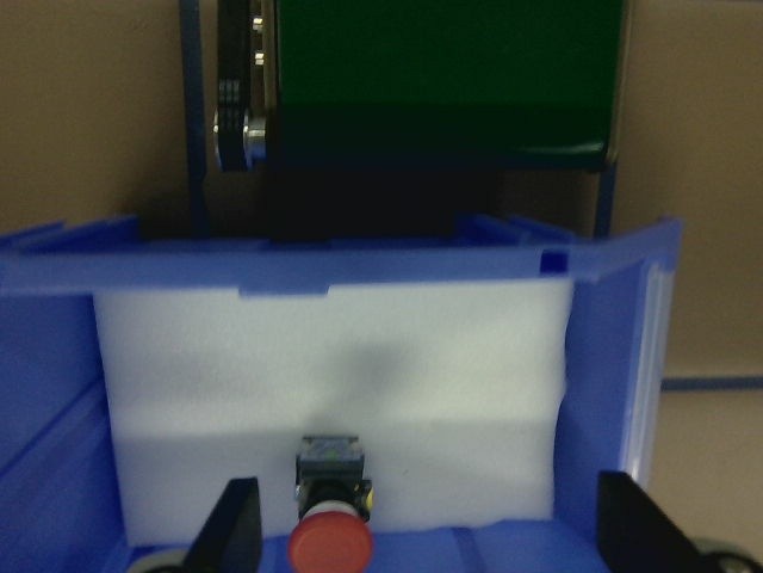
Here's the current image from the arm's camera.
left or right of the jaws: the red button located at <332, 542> I'd say left.
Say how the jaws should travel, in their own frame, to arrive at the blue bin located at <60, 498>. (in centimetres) In the tool frame, the offset from the fingertips to the blue bin located at <60, 498> is 16.3 centimetres to the left, 5.1 centimetres down and 9.1 centimetres forward.
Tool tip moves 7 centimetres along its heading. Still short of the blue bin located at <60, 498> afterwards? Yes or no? Yes.
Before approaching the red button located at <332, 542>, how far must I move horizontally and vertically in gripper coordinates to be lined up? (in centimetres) Aligning the claw with the red button located at <332, 542> in gripper coordinates takes 3.6 centimetres to the left and 7.2 centimetres down.
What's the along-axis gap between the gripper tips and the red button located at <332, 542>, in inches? The red button located at <332, 542> is 3.6 inches ahead.
